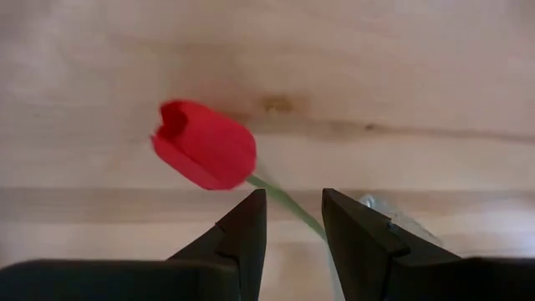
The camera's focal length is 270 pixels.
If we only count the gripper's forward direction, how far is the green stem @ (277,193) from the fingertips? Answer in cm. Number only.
5.5
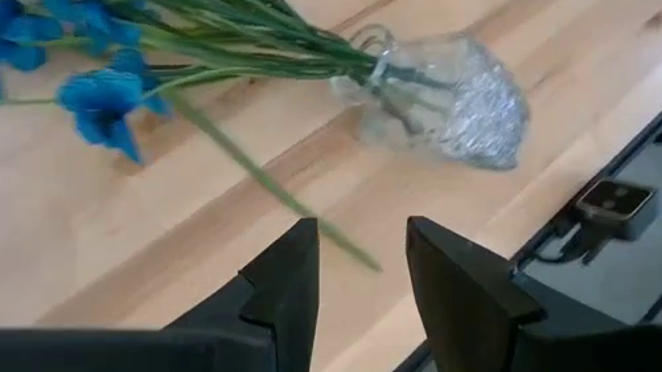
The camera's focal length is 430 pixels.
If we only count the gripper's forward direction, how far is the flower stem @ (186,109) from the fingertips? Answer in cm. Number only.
13.4
